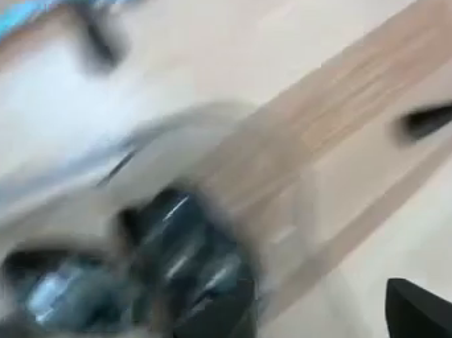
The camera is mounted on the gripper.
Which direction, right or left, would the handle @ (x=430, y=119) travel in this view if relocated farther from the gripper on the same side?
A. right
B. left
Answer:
A. right
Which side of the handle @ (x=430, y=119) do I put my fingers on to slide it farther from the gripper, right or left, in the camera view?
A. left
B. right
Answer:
A. left
